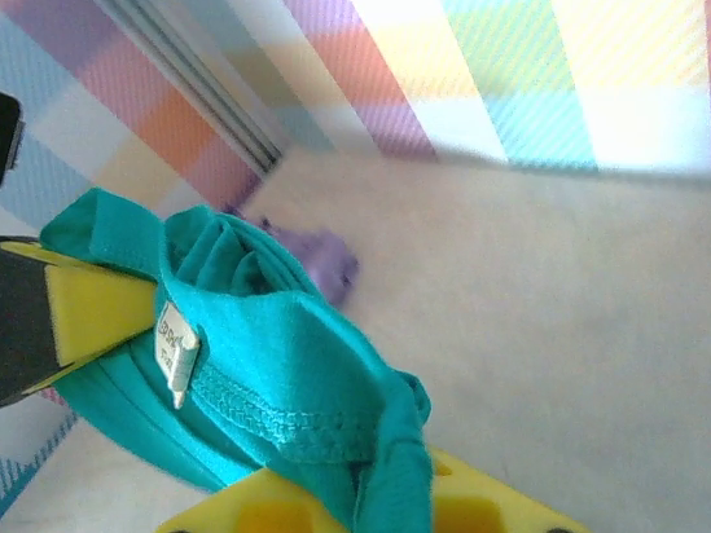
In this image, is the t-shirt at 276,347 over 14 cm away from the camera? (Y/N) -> N
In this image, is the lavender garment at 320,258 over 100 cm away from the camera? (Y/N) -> N
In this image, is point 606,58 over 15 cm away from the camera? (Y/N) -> Y
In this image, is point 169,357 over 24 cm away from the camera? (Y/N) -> N
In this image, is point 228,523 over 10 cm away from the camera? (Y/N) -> N
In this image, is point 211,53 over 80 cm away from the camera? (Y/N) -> N
